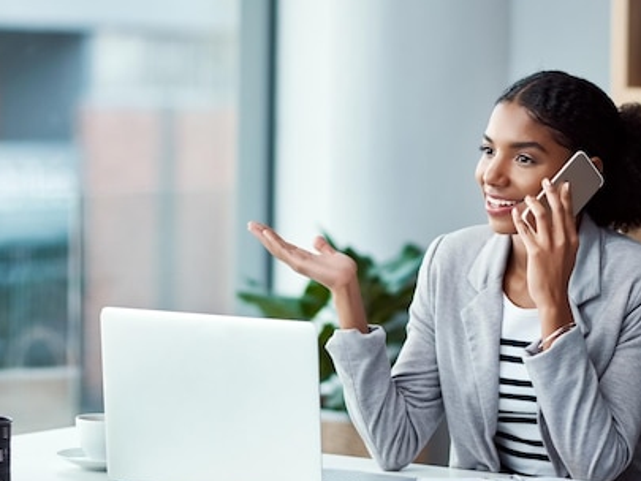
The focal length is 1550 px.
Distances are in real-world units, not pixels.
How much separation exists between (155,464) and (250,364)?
21 cm

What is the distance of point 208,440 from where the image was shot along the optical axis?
2.00 meters

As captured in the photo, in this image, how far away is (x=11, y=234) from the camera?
12.7 ft

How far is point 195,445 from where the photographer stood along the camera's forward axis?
2.01m

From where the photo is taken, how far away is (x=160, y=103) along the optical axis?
4.33 metres

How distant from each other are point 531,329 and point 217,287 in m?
2.25

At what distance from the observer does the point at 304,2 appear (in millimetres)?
4450

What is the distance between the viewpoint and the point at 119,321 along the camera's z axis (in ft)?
6.77

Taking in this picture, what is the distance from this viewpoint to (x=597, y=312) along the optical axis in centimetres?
236

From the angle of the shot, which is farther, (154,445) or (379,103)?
(379,103)

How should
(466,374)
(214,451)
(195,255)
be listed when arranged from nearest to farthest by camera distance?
(214,451) < (466,374) < (195,255)

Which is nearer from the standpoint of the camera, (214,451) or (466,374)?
(214,451)

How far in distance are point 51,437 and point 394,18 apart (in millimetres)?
2047

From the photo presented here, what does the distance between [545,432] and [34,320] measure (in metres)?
1.96

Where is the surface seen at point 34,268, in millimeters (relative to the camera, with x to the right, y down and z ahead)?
(-730, 71, 3941)

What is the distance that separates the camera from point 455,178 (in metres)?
4.22

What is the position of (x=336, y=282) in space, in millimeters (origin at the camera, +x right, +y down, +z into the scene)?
(23, 61, 2263)

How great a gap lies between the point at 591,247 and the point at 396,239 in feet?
5.94

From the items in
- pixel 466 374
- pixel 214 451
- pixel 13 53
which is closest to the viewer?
pixel 214 451

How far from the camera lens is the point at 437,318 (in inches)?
97.7

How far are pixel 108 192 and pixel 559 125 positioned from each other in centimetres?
199

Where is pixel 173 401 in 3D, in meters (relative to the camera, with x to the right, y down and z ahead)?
(-0.19, 0.21, 2.02)

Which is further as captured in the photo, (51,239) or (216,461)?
(51,239)
